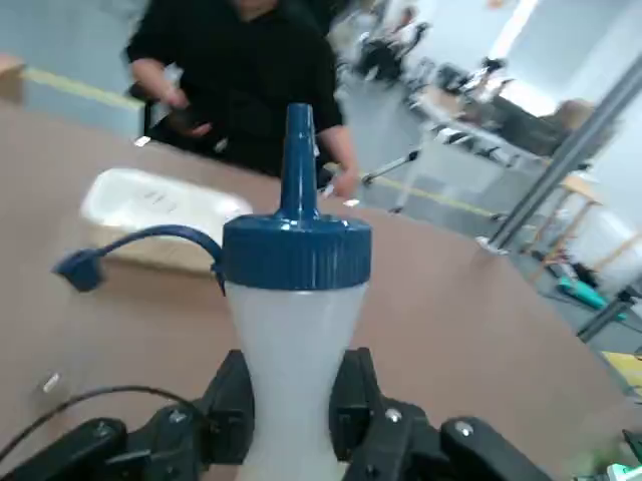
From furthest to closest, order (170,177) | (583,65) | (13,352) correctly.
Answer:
(583,65), (170,177), (13,352)

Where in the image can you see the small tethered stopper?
(78, 268)

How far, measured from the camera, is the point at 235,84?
1.074 m

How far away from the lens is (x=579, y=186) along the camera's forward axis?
251.3 centimetres

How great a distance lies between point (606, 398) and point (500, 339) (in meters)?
0.207

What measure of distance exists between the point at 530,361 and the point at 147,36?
1180 mm

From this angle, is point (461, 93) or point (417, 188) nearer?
point (461, 93)

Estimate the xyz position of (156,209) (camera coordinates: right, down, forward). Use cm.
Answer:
(-21.0, -4.4, 48.6)

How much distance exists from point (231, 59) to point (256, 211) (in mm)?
577

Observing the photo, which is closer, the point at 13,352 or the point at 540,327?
the point at 13,352

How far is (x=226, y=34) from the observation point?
1.013 m

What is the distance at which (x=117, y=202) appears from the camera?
469 millimetres

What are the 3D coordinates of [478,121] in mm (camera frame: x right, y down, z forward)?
(1022, -812, 2548)

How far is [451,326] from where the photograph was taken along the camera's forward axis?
65.4cm

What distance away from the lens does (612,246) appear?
10.348 ft

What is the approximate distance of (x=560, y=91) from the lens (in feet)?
14.435

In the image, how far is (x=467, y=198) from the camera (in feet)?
11.269

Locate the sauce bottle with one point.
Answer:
(292,351)

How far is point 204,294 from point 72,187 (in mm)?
256

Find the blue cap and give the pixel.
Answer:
(296, 251)
